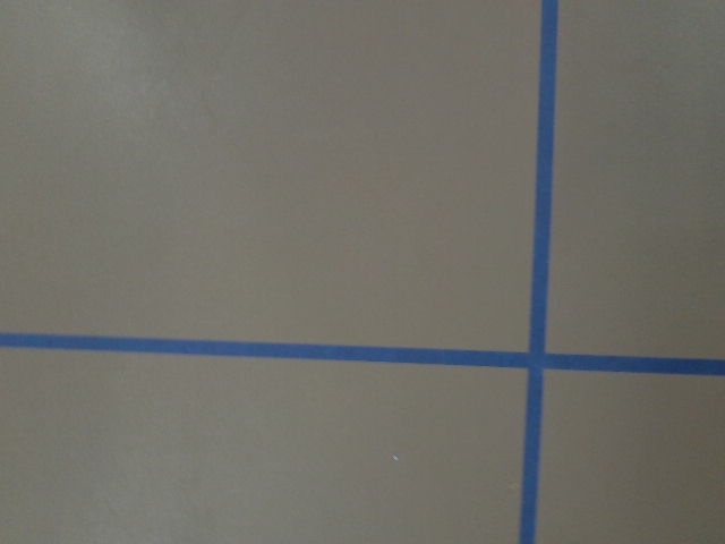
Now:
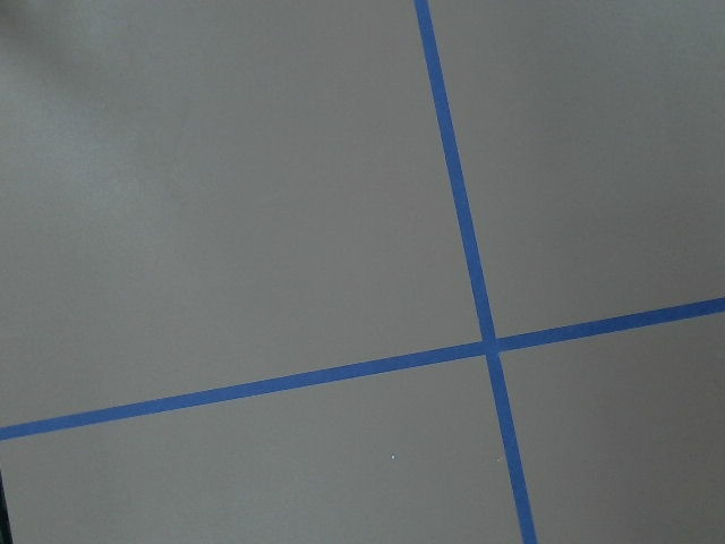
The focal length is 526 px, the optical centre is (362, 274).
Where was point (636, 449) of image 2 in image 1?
[671, 508]
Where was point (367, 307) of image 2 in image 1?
[404, 286]
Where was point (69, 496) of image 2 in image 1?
[25, 424]
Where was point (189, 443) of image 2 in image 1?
[171, 394]
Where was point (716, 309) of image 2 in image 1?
out of view
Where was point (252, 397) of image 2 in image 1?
[251, 358]
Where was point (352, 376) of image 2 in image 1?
[371, 360]
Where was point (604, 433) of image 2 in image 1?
[640, 483]
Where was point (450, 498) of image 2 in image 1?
[450, 516]
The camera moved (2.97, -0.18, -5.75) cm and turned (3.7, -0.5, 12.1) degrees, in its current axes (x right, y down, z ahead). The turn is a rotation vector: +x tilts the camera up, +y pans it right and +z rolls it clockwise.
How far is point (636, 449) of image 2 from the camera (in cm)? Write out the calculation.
Same point in image 1: (671, 508)
Lens distortion: small
Corrected for the turn = (671, 508) rotated by (-3.7, 0.5, -12.1) degrees = (733, 477)
Parallax in x = 733 - 636 = 97 px
Pixels from centre = 733 - 362 = 371 px
Depth = (focal length * move right - pixels from centre * move ahead) / parallax = (526 * 2.97 - 371 * (-5.75)) / 97 = (1562.22 - (-2133.25)) / 97 = 3695.47 / 97 = 38.1 cm
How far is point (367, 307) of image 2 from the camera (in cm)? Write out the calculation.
Same point in image 1: (404, 286)
Lens distortion: small
Corrected for the turn = (404, 286) rotated by (-3.7, 0.5, -12.1) degrees = (414, 310)
Parallax in x = 414 - 367 = 47 px
Pixels from centre = 414 - 362 = 52 px
Depth = (focal length * move right - pixels from centre * move ahead) / parallax = (526 * 2.97 - 52 * (-5.75)) / 47 = (1562.22 - (-299)) / 47 = 1861.22 / 47 = 39.6 cm
